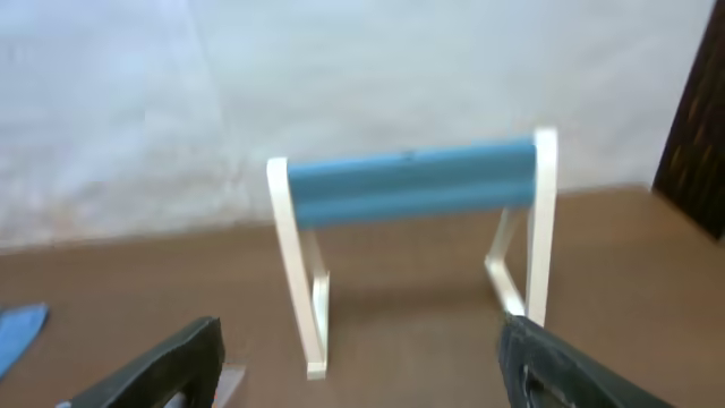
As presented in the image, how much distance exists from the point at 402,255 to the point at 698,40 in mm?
596

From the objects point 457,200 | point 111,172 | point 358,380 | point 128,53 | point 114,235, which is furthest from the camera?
point 114,235

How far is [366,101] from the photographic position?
0.638 meters

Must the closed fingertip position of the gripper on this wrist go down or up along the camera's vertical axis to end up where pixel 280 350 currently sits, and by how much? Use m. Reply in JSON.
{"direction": "down", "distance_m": 0.175}

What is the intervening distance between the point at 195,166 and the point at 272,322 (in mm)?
331

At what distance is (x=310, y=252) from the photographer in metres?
0.547

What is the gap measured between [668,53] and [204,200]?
863mm

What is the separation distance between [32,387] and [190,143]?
1.395 ft

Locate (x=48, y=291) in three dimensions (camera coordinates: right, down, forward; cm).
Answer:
(-56.5, 15.6, 66.6)

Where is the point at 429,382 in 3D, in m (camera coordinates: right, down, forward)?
(0.088, 0.224, 0.468)

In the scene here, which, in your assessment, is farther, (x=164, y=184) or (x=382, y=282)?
(x=164, y=184)

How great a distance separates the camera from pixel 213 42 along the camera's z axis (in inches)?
22.69

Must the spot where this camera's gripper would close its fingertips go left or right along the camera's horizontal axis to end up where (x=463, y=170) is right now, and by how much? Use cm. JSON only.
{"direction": "right", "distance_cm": 10.7}

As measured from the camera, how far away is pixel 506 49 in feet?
1.966

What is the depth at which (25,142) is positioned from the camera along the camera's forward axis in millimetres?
653

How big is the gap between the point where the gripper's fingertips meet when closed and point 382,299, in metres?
0.494

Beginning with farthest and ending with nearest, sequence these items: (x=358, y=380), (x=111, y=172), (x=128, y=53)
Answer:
(x=111, y=172)
(x=128, y=53)
(x=358, y=380)

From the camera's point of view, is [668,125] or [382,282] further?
[668,125]

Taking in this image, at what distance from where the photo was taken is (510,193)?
393mm

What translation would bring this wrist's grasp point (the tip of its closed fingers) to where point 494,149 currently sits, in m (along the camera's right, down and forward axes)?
(0.137, -0.089, 0.279)

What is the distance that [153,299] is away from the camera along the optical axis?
625 mm

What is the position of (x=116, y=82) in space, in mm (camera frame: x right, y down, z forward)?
(-400, -202, 603)

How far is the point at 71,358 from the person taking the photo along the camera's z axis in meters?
0.548

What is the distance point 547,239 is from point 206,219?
629 millimetres

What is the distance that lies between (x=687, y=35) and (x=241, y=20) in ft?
2.328

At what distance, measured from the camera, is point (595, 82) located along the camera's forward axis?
0.632 meters

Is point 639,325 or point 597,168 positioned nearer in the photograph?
point 639,325
